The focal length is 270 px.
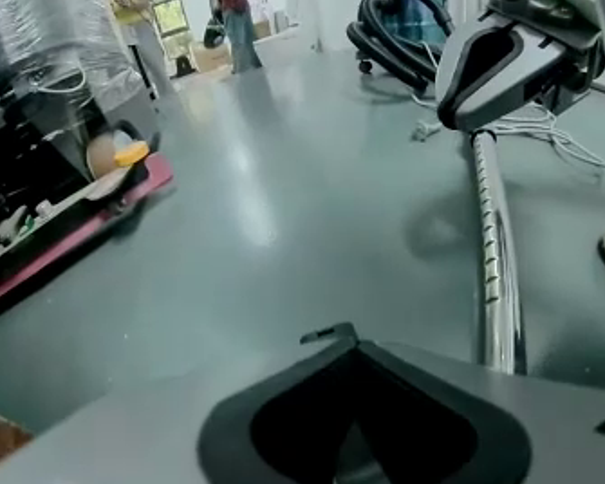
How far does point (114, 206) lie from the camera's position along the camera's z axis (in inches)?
15.73

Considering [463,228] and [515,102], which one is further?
[463,228]

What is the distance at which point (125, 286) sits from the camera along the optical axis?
35.8 cm

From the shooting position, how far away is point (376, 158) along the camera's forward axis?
0.448 meters

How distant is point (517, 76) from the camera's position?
12.8 centimetres

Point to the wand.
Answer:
(497,269)

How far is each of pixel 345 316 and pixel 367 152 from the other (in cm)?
33.0

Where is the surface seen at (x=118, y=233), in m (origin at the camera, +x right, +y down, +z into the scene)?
(-0.336, -0.008, 0.469)

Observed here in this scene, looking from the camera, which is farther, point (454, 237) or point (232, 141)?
point (232, 141)

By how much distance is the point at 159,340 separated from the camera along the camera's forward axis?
11.12 inches

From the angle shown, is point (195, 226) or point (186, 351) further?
point (195, 226)

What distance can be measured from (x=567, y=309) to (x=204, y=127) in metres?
0.972

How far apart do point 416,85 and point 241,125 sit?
50.5 cm

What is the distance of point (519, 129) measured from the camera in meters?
0.404

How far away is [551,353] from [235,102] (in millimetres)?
1173

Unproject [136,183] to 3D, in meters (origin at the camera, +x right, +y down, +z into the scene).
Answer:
(-0.287, -0.094, 0.441)

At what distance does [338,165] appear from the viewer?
0.458 metres

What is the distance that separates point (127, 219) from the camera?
497 mm
